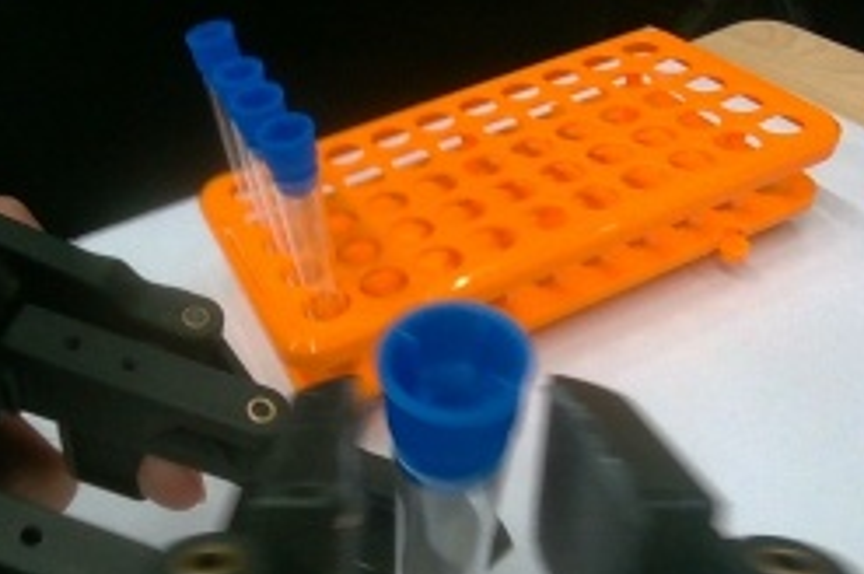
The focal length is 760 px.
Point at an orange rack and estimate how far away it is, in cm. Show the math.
Location: (596, 169)
Endpoints: (251, 295), (807, 104)
Size in pixels = sqrt((807 - 251)**2 + (295 - 104)**2) = 588 px
Actual size ~ 23.9 cm
Distance from the camera = focal length * actual size / size in pixels = 760 * 23.9 / 588 = 30.9 cm
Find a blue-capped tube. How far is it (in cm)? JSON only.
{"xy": [288, 134], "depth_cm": 21.6}
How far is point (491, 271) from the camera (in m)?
0.268
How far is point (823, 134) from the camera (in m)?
0.296
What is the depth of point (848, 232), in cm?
32.6
